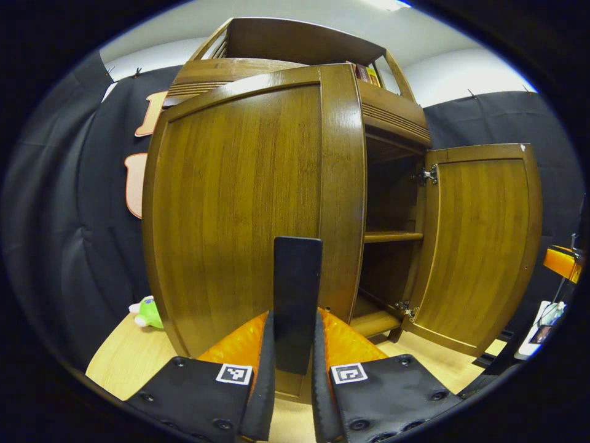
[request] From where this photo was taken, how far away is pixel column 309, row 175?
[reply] ~15.9 cm.
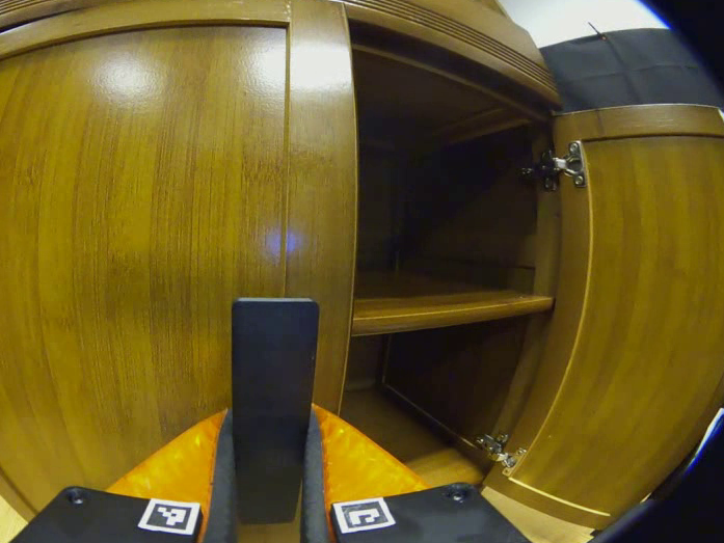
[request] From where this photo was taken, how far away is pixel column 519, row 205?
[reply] ~36.2 cm.
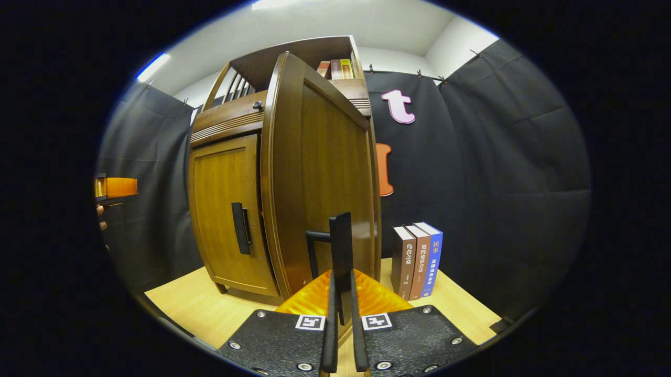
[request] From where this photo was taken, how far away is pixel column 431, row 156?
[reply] ~89.0 cm.
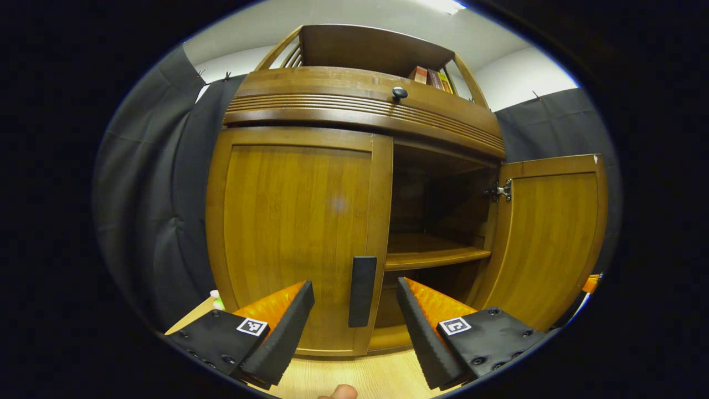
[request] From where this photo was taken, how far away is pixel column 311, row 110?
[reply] ~22.5 cm.
